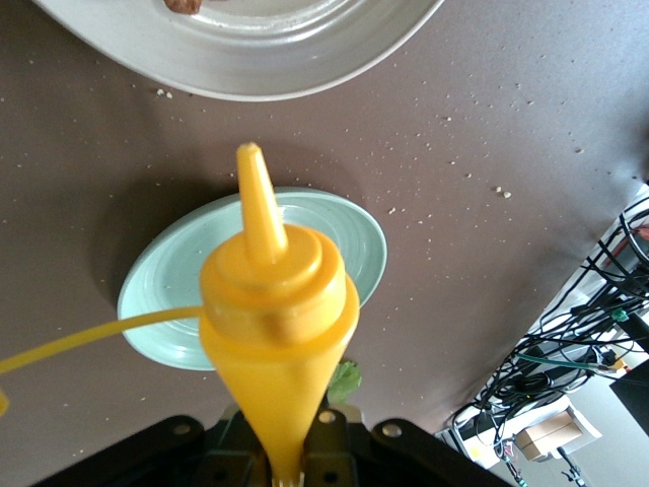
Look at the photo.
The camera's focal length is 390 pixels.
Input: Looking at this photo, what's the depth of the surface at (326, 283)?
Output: The range from the camera to the surface at (326, 283) is 0.090 meters.
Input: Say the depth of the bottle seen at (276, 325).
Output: The distance between the lens and the bottle seen at (276, 325) is 0.087 meters.
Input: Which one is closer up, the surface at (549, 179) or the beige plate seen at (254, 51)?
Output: Between the surface at (549, 179) and the beige plate seen at (254, 51), the one closer to the camera is the beige plate seen at (254, 51).
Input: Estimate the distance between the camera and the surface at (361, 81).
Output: From where the picture was taken, the surface at (361, 81) is about 0.226 meters away.
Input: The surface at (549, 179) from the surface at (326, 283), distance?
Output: From the surface at (549, 179) to the surface at (326, 283) it is 0.362 meters.
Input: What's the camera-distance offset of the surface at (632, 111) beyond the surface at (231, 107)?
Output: The surface at (632, 111) is farther from the camera than the surface at (231, 107) by 0.137 meters.
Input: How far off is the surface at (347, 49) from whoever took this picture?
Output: The estimated depth of the surface at (347, 49) from the camera is 0.189 meters.
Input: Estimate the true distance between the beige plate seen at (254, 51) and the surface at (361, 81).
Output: Between the beige plate seen at (254, 51) and the surface at (361, 81), the distance is 0.071 meters.
